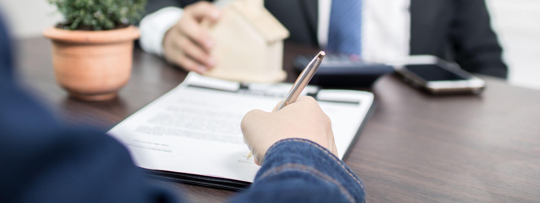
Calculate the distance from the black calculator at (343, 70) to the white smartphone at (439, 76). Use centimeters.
15.0
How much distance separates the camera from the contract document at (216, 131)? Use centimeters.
47.6
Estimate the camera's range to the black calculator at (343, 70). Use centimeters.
63.1
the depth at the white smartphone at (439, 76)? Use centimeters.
67.3
